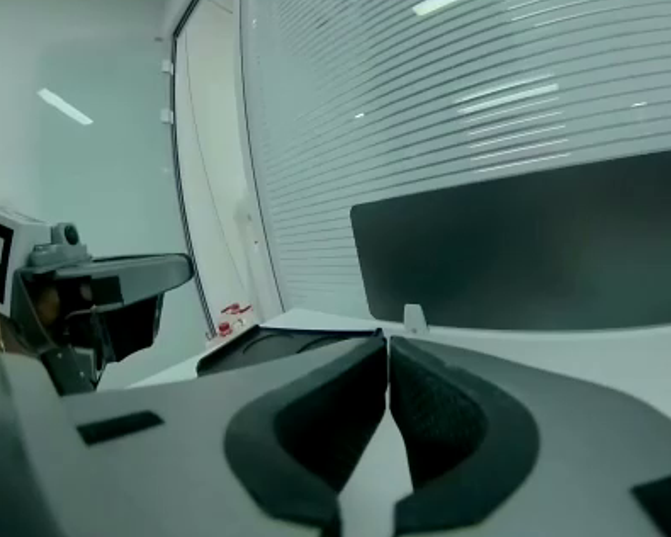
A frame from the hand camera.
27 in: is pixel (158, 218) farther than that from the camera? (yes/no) Yes
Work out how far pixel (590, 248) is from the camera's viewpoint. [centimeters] 23.3 cm
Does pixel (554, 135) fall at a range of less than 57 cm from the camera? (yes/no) Yes
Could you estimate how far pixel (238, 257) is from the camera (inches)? 74.7 in
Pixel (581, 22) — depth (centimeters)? 14.3 cm
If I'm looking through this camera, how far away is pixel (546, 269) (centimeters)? 28.3 cm
